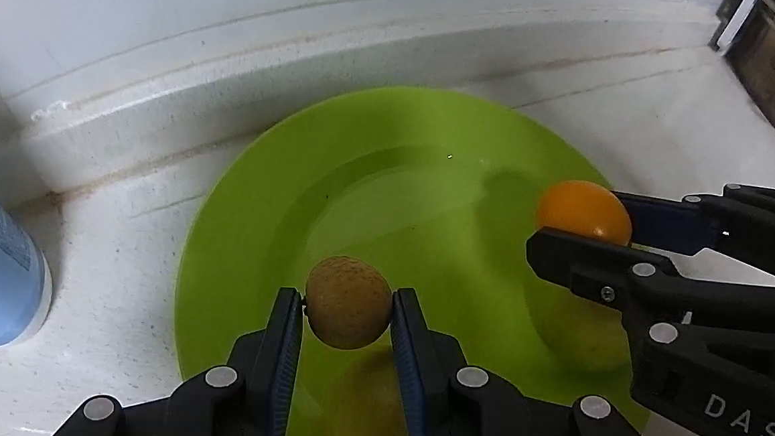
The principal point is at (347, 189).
(1) What are the camera-frame x, y, z coordinates of the longan, in inches? The axes are x forward, y right, z down.
Solution: (4.3, 0.0, 1.1)
